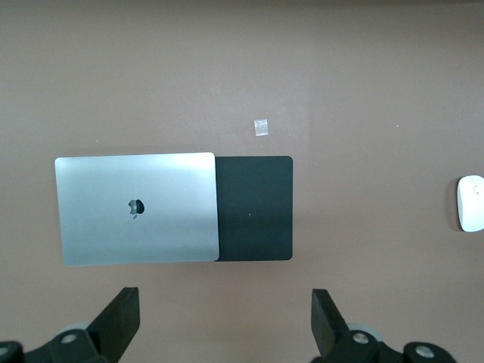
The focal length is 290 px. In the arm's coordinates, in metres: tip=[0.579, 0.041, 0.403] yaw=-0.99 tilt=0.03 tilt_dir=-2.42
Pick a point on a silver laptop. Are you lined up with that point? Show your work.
Silver laptop: pixel (131, 208)
Going straight down, the gripper lands at: (238, 193)
Offset right in the picture ≈ -0.204 m
Offset up in the picture ≈ -0.024 m
Picture right, in the arm's axes = (cos(yaw), sin(yaw)) = (cos(-0.99), sin(-0.99)) = (0.549, -0.836)
Picture up, in the arm's axes = (-sin(yaw), cos(yaw)) = (0.836, 0.549)
Move = offset right × picture right + offset up × picture up = -0.204 × (0.549, -0.836) + (-0.024) × (0.836, 0.549) = (-0.132, 0.157) m
Goal = tip + move = (0.579, 0.041) + (-0.132, 0.157) = (0.447, 0.198) m
Length of the move = √((-0.132)² + 0.157²) = 0.205 m
Lined up (within 0.02 m)? 0.205 ≥ 0.02, so no
